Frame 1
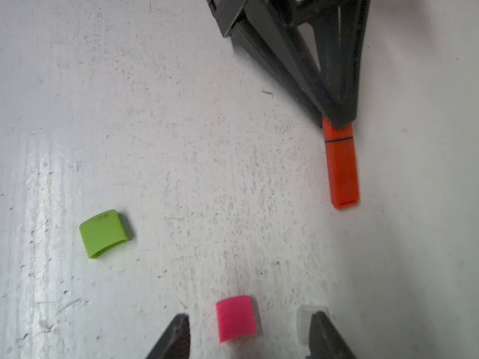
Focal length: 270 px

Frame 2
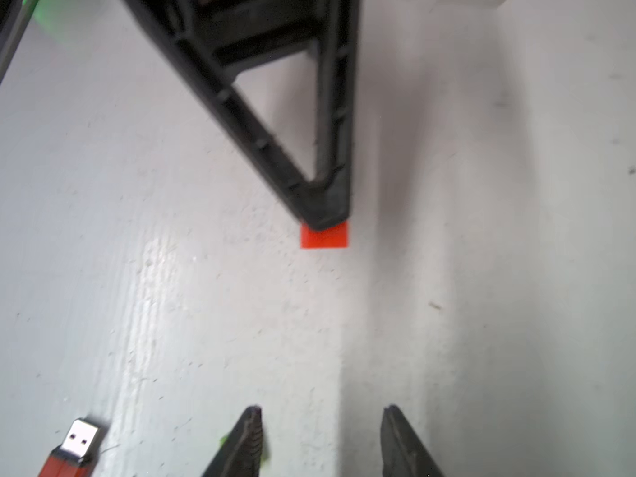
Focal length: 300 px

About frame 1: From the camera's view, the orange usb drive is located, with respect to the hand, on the right.
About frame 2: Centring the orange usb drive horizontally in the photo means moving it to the right.
